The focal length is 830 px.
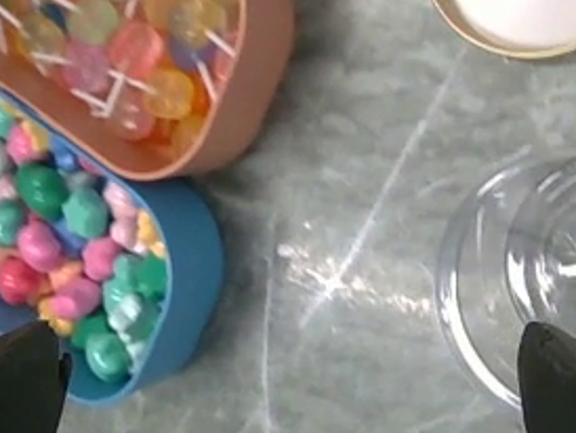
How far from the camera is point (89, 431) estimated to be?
0.42 metres

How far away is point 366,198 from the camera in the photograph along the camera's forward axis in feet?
1.06

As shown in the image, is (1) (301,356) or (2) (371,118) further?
(1) (301,356)

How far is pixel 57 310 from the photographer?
377mm

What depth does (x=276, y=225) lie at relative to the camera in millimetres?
346

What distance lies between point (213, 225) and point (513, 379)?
0.445 feet

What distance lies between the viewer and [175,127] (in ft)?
1.15

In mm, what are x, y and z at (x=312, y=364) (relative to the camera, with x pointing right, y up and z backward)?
(10, -62, -343)

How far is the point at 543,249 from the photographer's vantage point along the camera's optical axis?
11.33 inches

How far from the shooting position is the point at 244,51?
29.9cm

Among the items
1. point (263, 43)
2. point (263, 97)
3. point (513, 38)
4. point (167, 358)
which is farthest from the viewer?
point (167, 358)

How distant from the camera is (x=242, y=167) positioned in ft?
1.16

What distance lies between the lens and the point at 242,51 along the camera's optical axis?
0.30 metres

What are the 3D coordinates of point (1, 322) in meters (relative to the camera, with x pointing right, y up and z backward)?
(-0.132, -0.049, -0.385)

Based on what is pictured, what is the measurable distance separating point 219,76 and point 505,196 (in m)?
0.12

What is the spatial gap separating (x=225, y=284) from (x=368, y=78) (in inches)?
4.35

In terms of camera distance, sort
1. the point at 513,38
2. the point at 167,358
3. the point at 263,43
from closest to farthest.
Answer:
the point at 513,38
the point at 263,43
the point at 167,358

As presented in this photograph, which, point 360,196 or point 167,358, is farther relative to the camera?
point 167,358

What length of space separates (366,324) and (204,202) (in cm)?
8.7

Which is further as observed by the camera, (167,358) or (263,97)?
(167,358)

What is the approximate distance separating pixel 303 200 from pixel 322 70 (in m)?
0.05

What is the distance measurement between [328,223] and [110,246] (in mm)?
103

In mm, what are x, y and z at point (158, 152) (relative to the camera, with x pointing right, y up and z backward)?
(-54, 27, -351)
